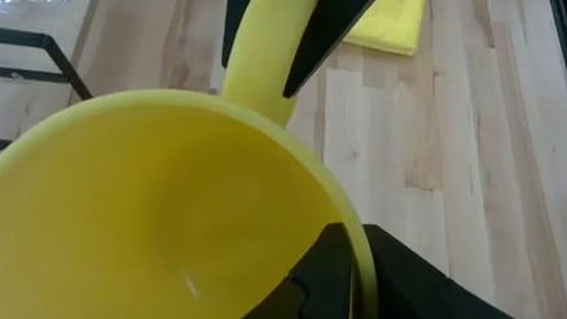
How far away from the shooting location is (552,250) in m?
0.439

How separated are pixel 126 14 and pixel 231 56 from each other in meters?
0.512

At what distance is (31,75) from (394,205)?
349mm

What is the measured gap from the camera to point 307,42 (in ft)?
0.368

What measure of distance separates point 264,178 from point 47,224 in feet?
0.206

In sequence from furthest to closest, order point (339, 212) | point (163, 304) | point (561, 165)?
1. point (561, 165)
2. point (163, 304)
3. point (339, 212)

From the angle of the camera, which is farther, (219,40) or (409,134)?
(219,40)

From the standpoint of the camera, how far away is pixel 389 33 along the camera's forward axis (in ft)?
1.835

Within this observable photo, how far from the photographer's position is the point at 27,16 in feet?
1.092

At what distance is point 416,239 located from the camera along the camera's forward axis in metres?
0.435

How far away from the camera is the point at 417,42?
55.6 cm

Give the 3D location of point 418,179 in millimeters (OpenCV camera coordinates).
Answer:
(154, 23, 465)

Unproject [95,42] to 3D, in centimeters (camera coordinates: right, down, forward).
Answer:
(-22.8, -14.3, 53.0)

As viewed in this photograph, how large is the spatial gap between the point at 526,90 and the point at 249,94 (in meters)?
0.538

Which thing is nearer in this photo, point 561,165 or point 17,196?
point 17,196

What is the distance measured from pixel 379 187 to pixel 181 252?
13.44 inches

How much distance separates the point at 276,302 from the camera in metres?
0.065

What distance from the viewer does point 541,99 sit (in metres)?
0.523

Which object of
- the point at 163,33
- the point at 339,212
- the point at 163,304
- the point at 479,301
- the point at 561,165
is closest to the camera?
the point at 479,301

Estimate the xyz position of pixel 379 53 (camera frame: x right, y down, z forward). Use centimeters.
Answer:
(12.7, -13.8, 54.5)

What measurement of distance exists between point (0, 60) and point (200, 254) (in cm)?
26.5

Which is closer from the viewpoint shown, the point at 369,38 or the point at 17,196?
the point at 17,196

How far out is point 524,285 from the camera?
422mm
